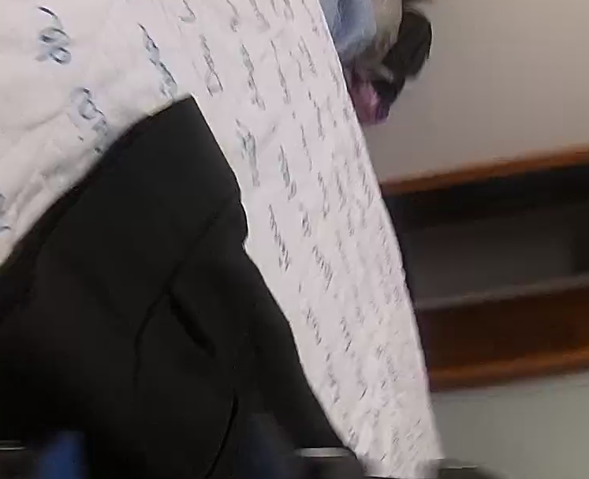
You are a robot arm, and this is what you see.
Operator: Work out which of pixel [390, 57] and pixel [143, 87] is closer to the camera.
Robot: Pixel [143, 87], it seems.
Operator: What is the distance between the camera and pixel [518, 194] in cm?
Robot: 377 cm from the camera.
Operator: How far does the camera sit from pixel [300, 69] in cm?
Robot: It's 55 cm away.
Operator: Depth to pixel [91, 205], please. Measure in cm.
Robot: It's about 19 cm away.
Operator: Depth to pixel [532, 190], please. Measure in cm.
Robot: It's 373 cm away.
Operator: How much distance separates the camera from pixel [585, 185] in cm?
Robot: Pixel [585, 185] sits about 361 cm away.
